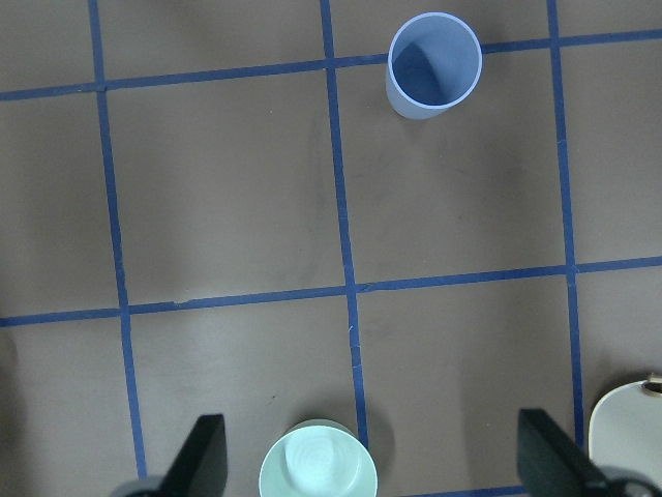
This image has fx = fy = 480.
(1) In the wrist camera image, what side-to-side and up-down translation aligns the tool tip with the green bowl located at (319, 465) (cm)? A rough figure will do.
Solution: Left: 3cm, then down: 22cm
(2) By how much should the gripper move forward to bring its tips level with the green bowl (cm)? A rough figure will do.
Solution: 34cm
